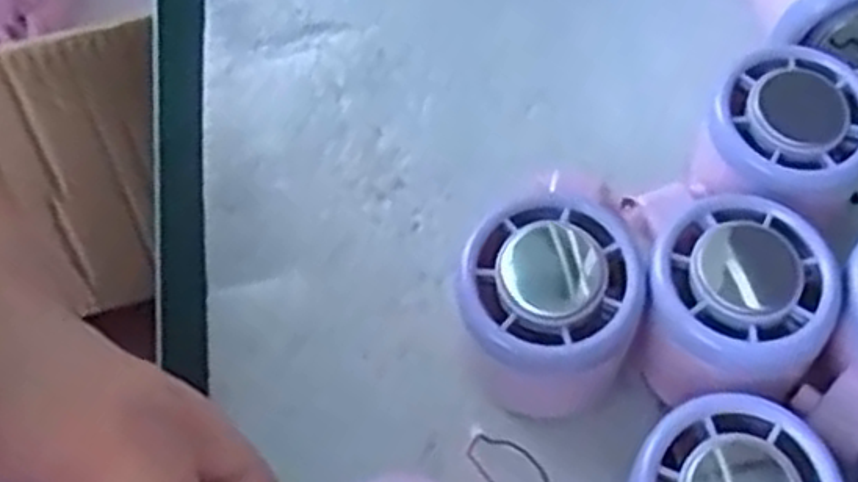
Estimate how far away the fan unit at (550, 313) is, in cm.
31.9
